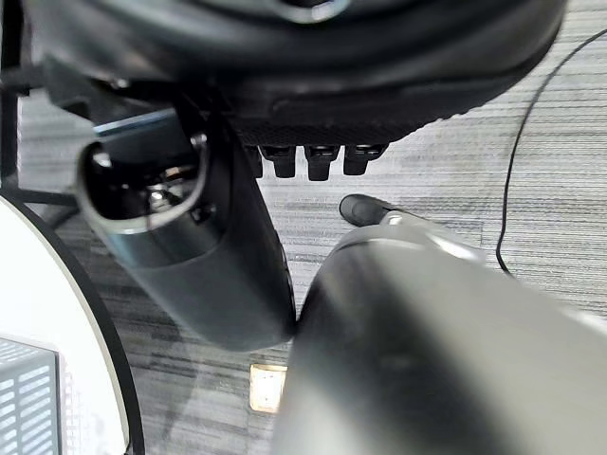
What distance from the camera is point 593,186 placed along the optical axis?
0.53 meters

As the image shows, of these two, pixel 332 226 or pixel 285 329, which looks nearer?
pixel 285 329

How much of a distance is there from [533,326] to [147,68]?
106 millimetres

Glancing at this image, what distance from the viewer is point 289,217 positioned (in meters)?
0.67

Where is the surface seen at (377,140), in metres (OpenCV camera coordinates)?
(0.022, -0.028, 0.083)

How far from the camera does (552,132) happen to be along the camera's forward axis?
21.49 inches

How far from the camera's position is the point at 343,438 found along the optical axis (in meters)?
0.06

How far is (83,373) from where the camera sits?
0.35 m

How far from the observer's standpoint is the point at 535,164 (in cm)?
55.5

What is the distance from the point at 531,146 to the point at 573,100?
0.11 meters

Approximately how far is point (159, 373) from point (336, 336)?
84.1 centimetres

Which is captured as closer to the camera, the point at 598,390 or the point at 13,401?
the point at 598,390

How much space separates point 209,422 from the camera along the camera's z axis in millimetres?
730

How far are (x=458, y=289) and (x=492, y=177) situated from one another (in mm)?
609

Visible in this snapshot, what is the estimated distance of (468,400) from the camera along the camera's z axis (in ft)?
0.20

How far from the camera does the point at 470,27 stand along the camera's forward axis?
42 mm

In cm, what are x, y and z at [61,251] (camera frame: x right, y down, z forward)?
(-32.6, 2.2, 39.0)

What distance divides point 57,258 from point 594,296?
899 mm

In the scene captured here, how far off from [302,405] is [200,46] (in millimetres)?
79

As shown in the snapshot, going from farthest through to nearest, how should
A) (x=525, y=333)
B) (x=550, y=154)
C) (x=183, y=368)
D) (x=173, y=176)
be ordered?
(x=183, y=368), (x=550, y=154), (x=525, y=333), (x=173, y=176)

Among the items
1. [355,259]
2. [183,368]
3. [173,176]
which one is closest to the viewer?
[173,176]

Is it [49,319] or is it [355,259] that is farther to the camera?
[49,319]

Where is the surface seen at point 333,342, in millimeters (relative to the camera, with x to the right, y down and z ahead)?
(9, 31, 82)
